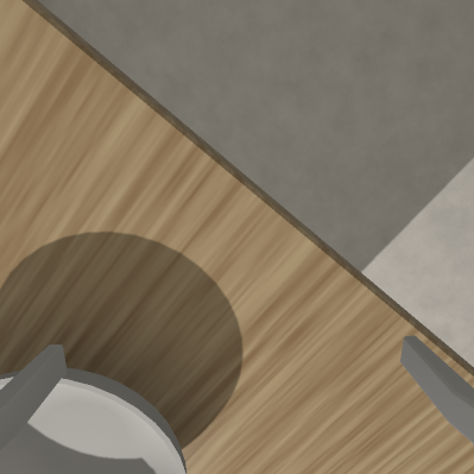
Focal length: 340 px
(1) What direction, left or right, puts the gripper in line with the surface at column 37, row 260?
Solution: Left.
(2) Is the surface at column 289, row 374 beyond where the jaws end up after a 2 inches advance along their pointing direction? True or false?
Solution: True.
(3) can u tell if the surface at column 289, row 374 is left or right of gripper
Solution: Right.
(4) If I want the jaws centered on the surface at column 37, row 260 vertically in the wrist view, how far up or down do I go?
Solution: 0.2 inches up.
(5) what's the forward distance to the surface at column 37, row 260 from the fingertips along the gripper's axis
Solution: Approx. 3.2 inches.
